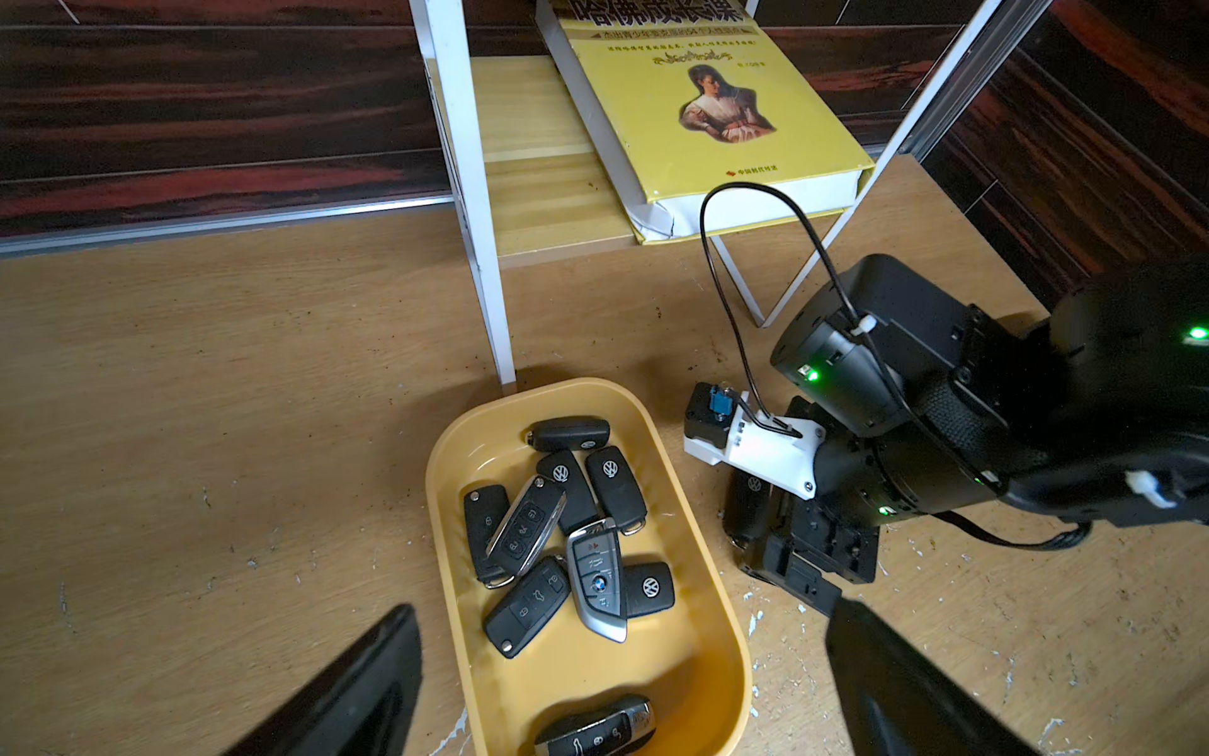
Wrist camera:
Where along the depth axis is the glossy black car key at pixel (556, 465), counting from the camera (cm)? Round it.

35 centimeters or so.

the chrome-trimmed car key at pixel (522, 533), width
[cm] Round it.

It's about 4 centimeters across.

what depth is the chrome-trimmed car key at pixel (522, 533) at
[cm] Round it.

Its depth is about 31 centimeters.

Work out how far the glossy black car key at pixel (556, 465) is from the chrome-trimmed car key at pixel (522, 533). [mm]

~58 millimeters

